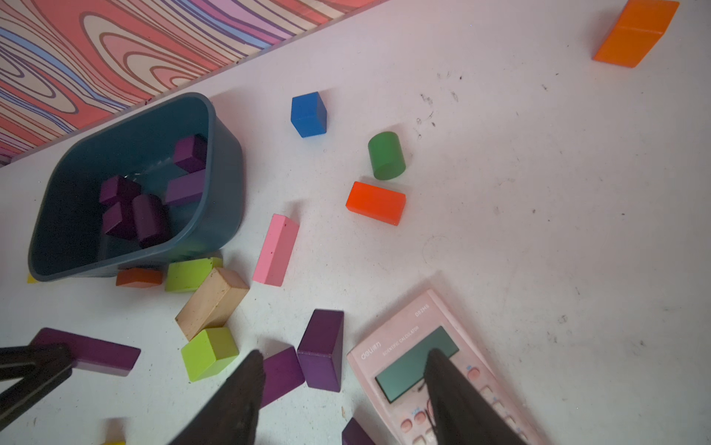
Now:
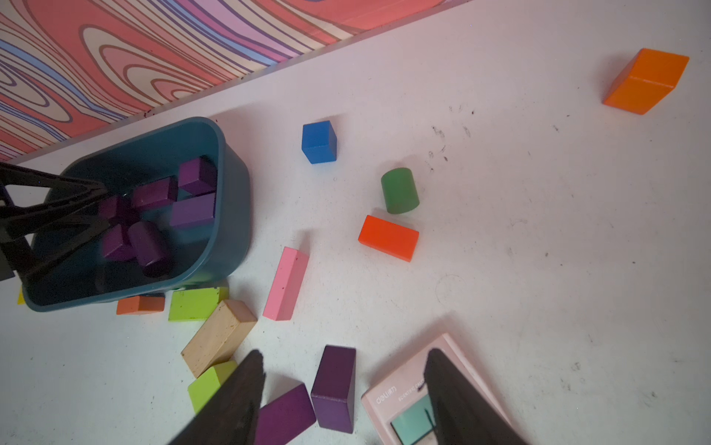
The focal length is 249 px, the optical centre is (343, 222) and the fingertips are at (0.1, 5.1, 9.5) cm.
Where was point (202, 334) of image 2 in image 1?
[195, 300]
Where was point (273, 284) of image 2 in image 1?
[262, 250]
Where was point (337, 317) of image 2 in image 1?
[326, 282]
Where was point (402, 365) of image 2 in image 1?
[387, 321]
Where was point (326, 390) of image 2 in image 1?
[312, 348]
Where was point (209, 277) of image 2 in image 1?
[203, 248]
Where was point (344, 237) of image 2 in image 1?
[333, 205]
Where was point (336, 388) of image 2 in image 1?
[322, 346]
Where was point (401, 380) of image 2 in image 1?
[385, 336]
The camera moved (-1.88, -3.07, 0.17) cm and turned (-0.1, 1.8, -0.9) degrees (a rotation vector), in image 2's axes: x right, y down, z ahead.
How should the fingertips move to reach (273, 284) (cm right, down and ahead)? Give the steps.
In image 1: (262, 250)
Lens distortion: small
With the camera's turn undone = (262, 250) rotated by (0.1, -1.8, 0.9) degrees = (253, 249)
Shift in y = 249 - 284 = -35 px
Pixels from centre = 249 - 222 = 27 px
Depth = (focal length · move down - pixels from centre · move ahead) / shift = (249 · (-3.07) - 27 · 0.17) / (-35) = (-764.43 - 4.59) / (-35) = -769.02 / (-35) = 22.0 cm
Right of the camera ≈ -6.2 cm
Down from the camera ≈ 5.1 cm
Offset = (right, down, depth) - fingertips = (-6.2, 5.1, 22.0) - (0.1, 5.1, 9.5) = (-6.3, 0.0, 12.5) cm
Between the fingers? no
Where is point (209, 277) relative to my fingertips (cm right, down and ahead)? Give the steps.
In image 1: (203, 248)
Lens distortion: small
With the camera's turn undone = (203, 248) rotated by (0.1, -1.8, 0.9) degrees = (192, 246)
Shift in y = 246 - 277 = -31 px
Pixels from centre = 246 - 222 = 24 px
Depth = (focal length · move down - pixels from centre · move ahead) / shift = (249 · (-3.07) - 24 · 0.17) / (-31) = (-764.43 - 4.08) / (-31) = -768.51 / (-31) = 24.8 cm
Right of the camera ≈ -13.3 cm
Down from the camera ≈ 5.1 cm
Offset = (right, down, depth) - fingertips = (-13.3, 5.1, 24.8) - (0.1, 5.1, 9.5) = (-13.4, 0.0, 15.3) cm
Between the fingers? no
